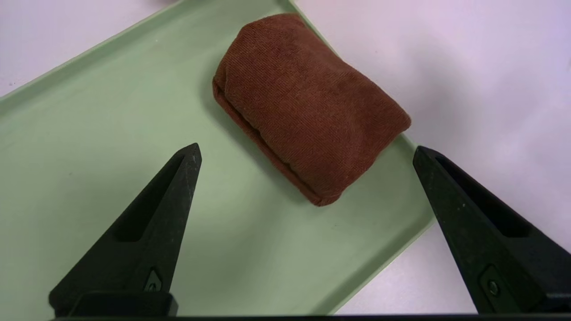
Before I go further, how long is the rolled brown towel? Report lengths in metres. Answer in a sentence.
The maximum extent of the rolled brown towel is roughly 0.120 meters.
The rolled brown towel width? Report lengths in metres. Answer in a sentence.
The true width of the rolled brown towel is 0.084 meters.
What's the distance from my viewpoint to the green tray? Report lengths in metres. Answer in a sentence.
Relative to the camera, the green tray sits at a depth of 0.220 meters.
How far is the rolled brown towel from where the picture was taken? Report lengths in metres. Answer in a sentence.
The z-distance from the camera to the rolled brown towel is 0.178 meters.
